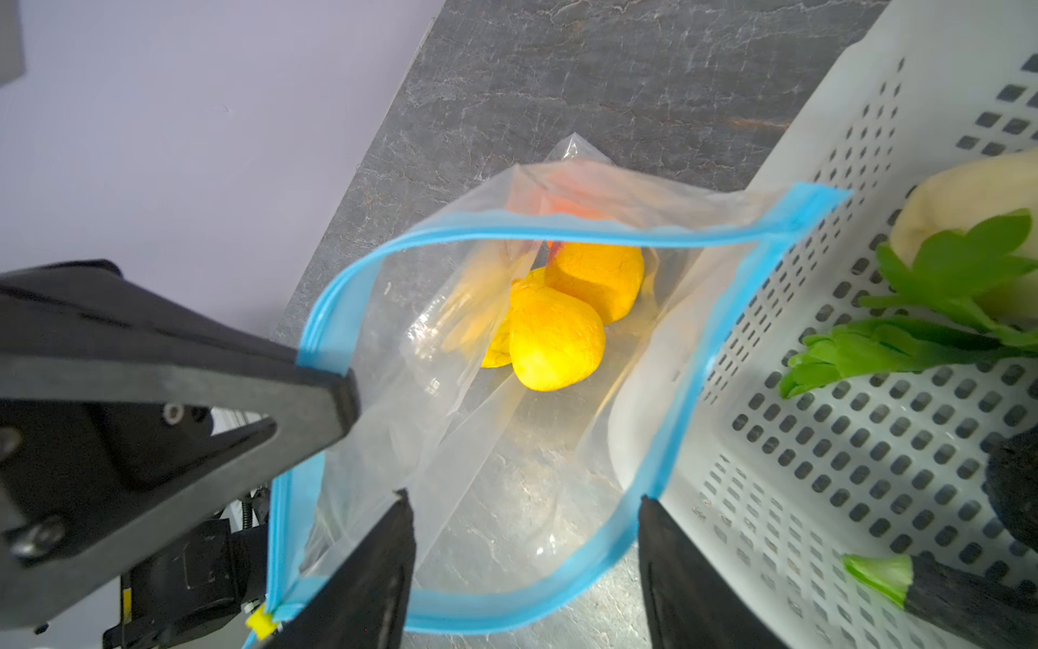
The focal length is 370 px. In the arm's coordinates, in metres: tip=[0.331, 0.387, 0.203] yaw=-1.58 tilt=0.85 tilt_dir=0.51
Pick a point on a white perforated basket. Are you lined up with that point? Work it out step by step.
White perforated basket: pixel (834, 471)
Where the gripper would land if it went straight down: (612, 470)
Offset right in the image ≈ 0.099 m
Offset up in the image ≈ -0.007 m
Image right, in the arm's axes = (cos(yaw), sin(yaw)) = (cos(-1.58), sin(-1.58)) = (-0.009, -1.000)
Image up, in the arm's axes = (-sin(yaw), cos(yaw)) = (1.000, -0.009)
Move = offset right × image right + offset up × image up = 0.099 × (-0.009, -1.000) + (-0.007) × (1.000, -0.009) = (-0.008, -0.099) m
Target = tip + move = (0.331, 0.387) + (-0.008, -0.099) = (0.323, 0.288) m
Distance to move = √((-0.008)² + (-0.099)²) = 0.099 m
Lined up (within 0.02 m)? 0.099 ≥ 0.02, so no
